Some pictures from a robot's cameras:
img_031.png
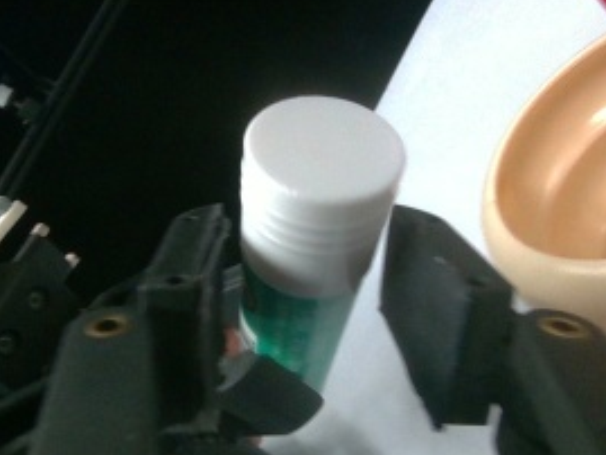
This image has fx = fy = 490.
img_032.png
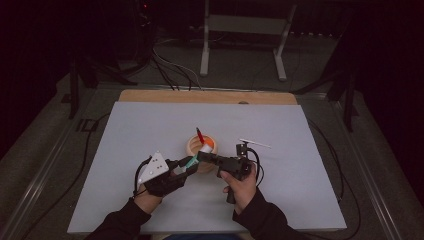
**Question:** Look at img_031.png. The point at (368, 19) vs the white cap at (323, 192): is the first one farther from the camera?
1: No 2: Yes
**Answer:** 2

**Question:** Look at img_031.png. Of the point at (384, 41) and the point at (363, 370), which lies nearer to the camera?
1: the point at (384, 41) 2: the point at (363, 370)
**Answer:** 2

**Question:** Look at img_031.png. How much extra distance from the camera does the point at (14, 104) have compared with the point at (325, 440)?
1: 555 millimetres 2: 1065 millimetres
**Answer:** 1

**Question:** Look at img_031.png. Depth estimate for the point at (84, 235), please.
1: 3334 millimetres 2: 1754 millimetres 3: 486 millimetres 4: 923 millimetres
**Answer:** 4

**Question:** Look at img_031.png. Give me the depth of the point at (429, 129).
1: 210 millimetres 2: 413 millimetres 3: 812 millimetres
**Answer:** 2

